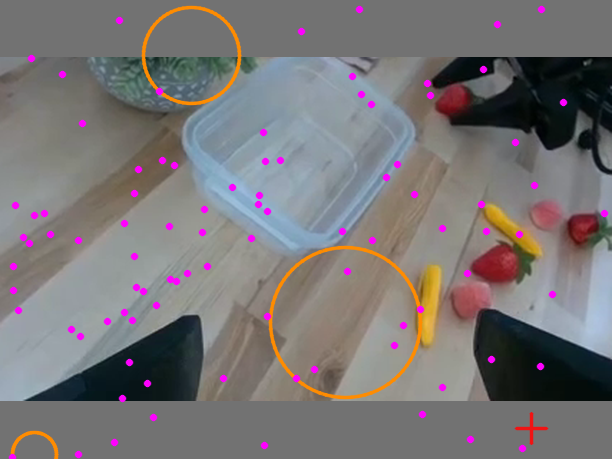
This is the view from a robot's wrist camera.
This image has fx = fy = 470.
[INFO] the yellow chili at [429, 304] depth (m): 0.345
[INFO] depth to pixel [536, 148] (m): 0.554
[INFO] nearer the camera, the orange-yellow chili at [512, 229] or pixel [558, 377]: pixel [558, 377]
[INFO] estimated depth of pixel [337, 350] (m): 0.305
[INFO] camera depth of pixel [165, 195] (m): 0.317
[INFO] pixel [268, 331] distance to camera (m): 0.292
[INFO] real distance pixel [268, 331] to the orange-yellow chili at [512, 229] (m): 0.266
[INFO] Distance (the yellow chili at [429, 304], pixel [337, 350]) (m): 0.084
